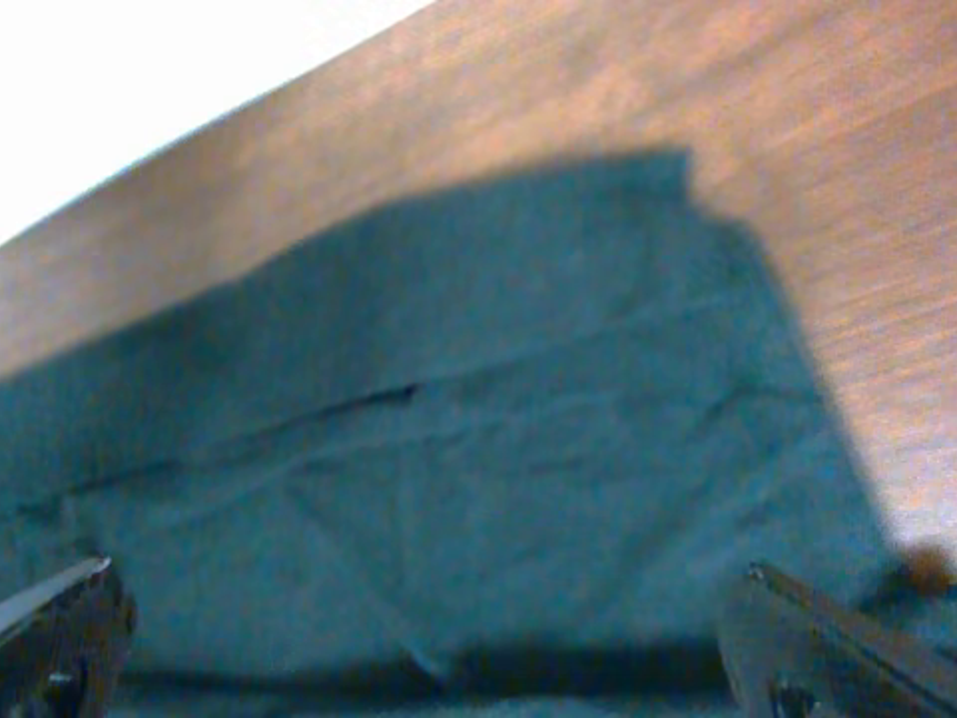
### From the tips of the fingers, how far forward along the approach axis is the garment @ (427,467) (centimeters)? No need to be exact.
17

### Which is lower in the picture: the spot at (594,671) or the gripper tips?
the spot at (594,671)

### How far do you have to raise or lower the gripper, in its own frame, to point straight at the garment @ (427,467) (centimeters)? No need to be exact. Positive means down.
9

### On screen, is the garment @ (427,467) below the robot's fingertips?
no

